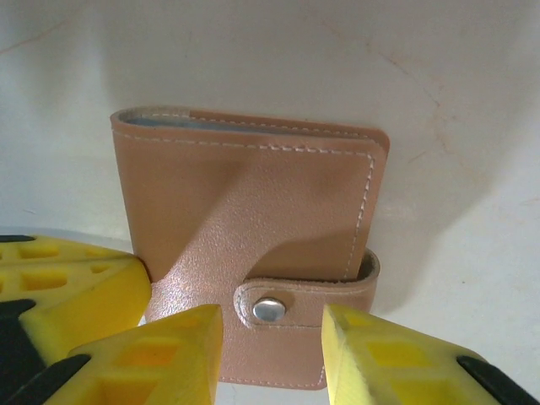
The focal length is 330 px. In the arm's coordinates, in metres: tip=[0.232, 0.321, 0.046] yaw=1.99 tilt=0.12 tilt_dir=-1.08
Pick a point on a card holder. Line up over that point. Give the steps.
Card holder: pixel (250, 210)
Where the gripper would land: (275, 305)
Offset right in the picture ~ -0.008 m
Offset up in the picture ~ 0.030 m
Picture right, in the arm's axes = (cos(yaw), sin(yaw)) = (cos(1.99), sin(1.99)) = (-0.407, 0.913)
Picture up, in the arm's axes = (-sin(yaw), cos(yaw)) = (-0.913, -0.407)
Move = offset right * picture right + offset up * picture up = -0.008 * (-0.407, 0.913) + 0.030 * (-0.913, -0.407) = (-0.024, -0.020) m
New position = tip + move = (0.232, 0.321) + (-0.024, -0.020) = (0.208, 0.301) m
Distance to move = sqrt((-0.024)**2 + (-0.020)**2) = 0.031 m
Already lined up (within 0.02 m)? 0.031 >= 0.02, so no
